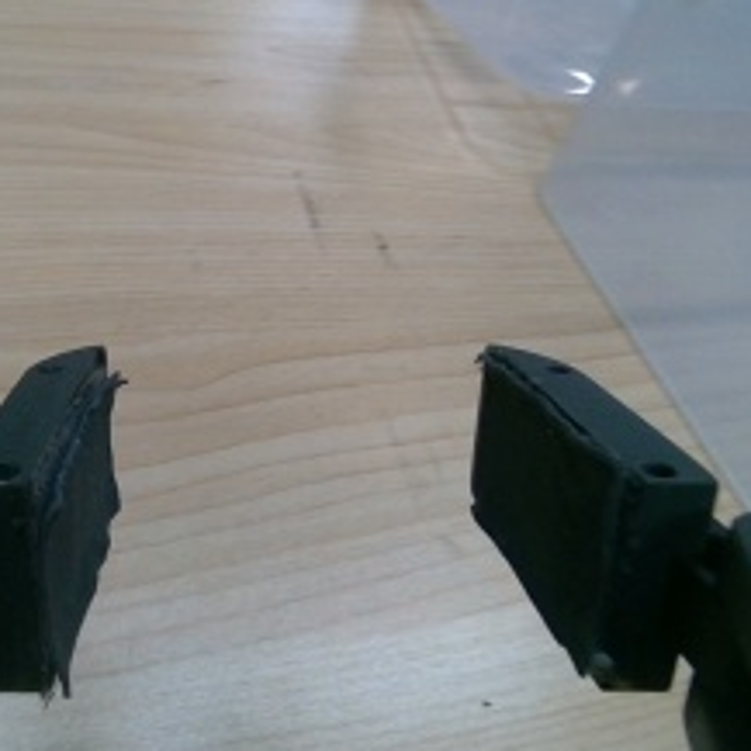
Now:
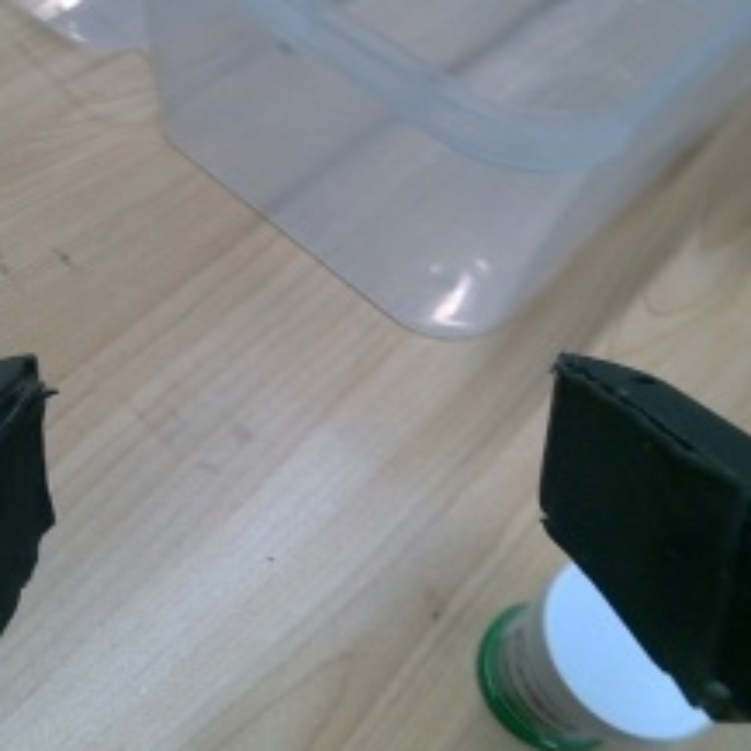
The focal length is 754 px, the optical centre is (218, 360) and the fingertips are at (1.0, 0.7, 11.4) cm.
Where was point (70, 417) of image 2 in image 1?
[317, 397]
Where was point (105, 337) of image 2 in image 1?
[392, 342]
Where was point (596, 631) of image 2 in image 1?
out of view
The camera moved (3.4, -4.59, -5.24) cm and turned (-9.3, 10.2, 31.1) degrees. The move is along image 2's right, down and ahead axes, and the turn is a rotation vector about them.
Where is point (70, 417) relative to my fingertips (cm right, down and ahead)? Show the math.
Match in image 1: (317, 397)
Lens distortion: small
Without the rotation = (317, 397) rotated by (9.3, -10.2, -31.1) degrees = (161, 259)
Parallax in y = 259 - 417 = -158 px
Pixels from centre = 259 - 360 = -101 px
Depth = (focal length * move down - pixels from centre * move ahead) / parallax = (754 * (-4.59) - (-101) * (-5.24)) / (-158) = (-3460.86 - 529.24) / (-158) = -3990.1 / (-158) = 25.3 cm
Right of the camera = (x - centre x) * depth / focal length = (70 - 218) * 25.3 / 754 = -5.0 cm
Down from the camera = (y - centre y) * depth / focal length = (417 - 360) * 25.3 / 754 = 1.9 cm
Offset = (right, down, depth) - fingertips = (-5.0, 1.9, 25.3) - (1.0, 0.7, 11.4) = (-6.0, 1.2, 13.9) cm
Would closing now pinch that exact spot? no
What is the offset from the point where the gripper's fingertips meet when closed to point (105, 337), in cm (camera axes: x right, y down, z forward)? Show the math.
Match in image 1: (392, 342)
Lens distortion: small
Without the rotation = (392, 342) rotated by (9.3, -10.2, -31.1) degrees = (197, 173)
Parallax in y = 173 - 337 = -164 px
Pixels from centre = 173 - 360 = -187 px
Depth = (focal length * move down - pixels from centre * move ahead) / parallax = (754 * (-4.59) - (-187) * (-5.24)) / (-164) = (-3460.86 - 979.88) / (-164) = -4440.74 / (-164) = 27.1 cm
Right of the camera = (x - centre x) * depth / focal length = (105 - 218) * 27.1 / 754 = -4.1 cm
Down from the camera = (y - centre y) * depth / focal length = (337 - 360) * 27.1 / 754 = -0.8 cm
Offset = (right, down, depth) - fingertips = (-4.1, -0.8, 27.1) - (1.0, 0.7, 11.4) = (-5.1, -1.5, 15.7) cm
Would closing now pinch that exact spot? no
